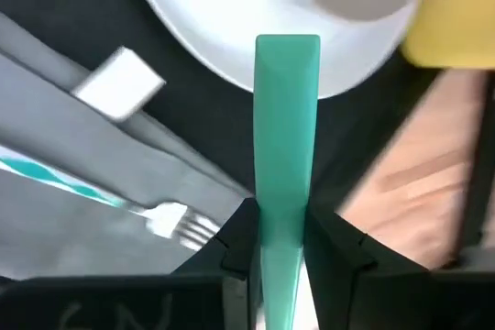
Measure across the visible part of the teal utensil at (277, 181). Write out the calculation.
Actual size ≈ 1.6 cm
Opposite edges: (256, 180), (309, 183)
Apparent size = √((309 − 256)² + (183 − 180)²) = 53 px
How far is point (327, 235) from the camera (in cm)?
7.5
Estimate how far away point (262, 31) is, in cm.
22.7
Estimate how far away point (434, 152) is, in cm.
41.8
